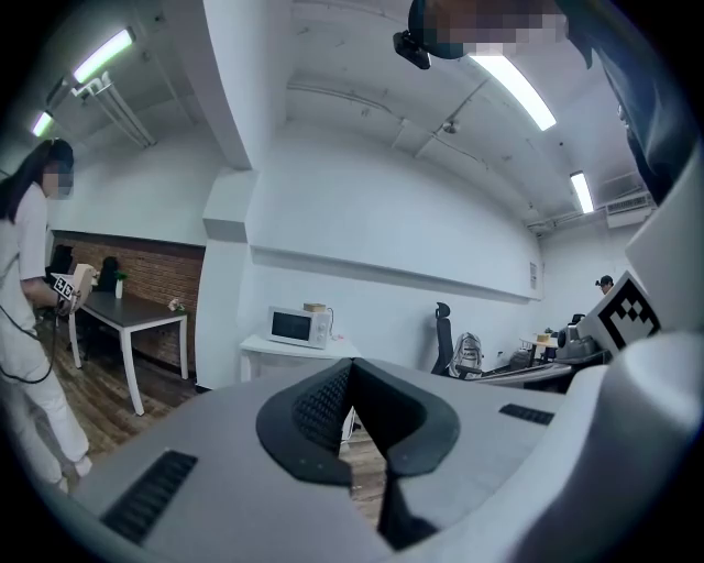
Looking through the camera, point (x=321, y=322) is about 1.08 m away.
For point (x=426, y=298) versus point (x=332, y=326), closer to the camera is point (x=332, y=326).
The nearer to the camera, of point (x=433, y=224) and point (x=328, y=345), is point (x=328, y=345).
